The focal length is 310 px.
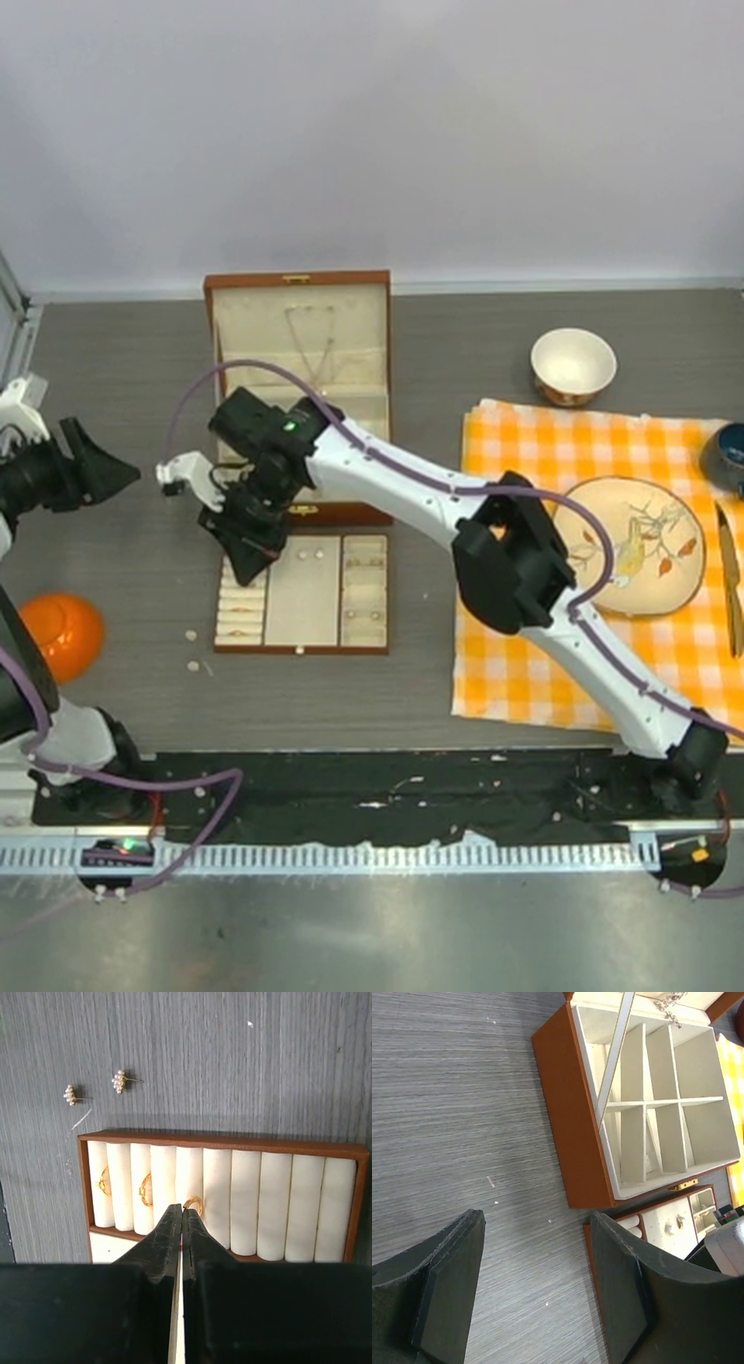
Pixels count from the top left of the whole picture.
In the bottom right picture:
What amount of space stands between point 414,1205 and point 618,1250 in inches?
6.67

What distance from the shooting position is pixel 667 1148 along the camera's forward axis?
0.359 m

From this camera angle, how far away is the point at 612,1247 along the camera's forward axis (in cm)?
10.4

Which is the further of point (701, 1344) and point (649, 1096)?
point (649, 1096)

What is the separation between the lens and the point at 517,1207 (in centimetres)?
26.3

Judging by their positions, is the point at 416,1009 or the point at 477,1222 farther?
the point at 416,1009

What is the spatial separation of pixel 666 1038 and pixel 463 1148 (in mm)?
245

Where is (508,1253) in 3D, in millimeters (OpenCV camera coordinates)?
(-41, 63, 253)

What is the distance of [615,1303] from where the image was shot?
100mm

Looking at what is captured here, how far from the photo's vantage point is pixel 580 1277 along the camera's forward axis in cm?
29.4

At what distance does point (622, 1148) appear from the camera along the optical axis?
1.089 feet

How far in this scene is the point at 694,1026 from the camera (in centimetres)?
35.3

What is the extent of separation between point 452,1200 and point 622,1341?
0.173 metres

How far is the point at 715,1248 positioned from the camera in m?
0.154

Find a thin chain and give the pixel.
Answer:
(665, 1008)

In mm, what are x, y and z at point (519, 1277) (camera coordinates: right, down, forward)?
(-33, 84, 256)

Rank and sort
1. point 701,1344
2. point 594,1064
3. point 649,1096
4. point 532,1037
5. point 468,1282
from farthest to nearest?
point 649,1096 → point 594,1064 → point 532,1037 → point 468,1282 → point 701,1344
